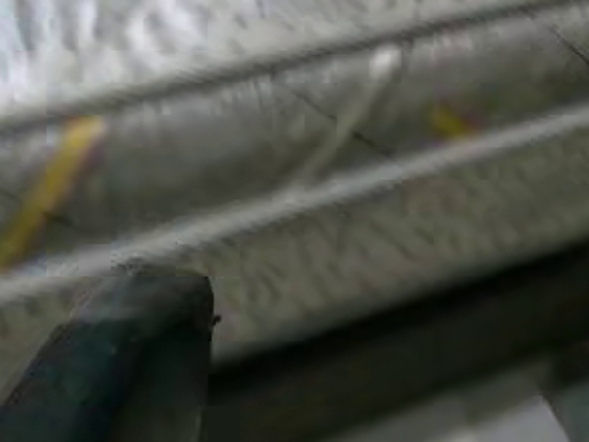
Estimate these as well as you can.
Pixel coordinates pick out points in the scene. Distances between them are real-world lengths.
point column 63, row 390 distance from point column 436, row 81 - 36.6 cm
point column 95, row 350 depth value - 7.2 cm
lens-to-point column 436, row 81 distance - 41.2 cm
